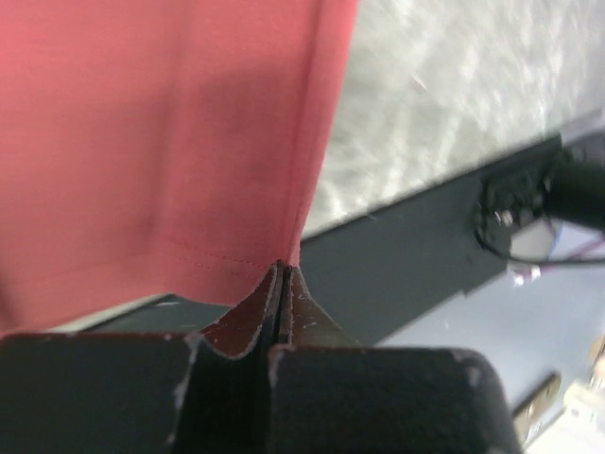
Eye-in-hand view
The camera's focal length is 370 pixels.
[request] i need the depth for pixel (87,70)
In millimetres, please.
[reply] Depth: 147 millimetres.
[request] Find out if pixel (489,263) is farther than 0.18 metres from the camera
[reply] Yes
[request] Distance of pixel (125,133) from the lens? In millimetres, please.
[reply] Pixel (125,133) sits about 163 millimetres away.
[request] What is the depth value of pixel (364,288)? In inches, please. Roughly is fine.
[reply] I'd say 11 inches.
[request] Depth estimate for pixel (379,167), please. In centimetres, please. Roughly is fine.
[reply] I'd estimate 25 centimetres.
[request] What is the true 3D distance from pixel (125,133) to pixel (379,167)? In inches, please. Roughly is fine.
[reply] Around 6 inches, point to point.
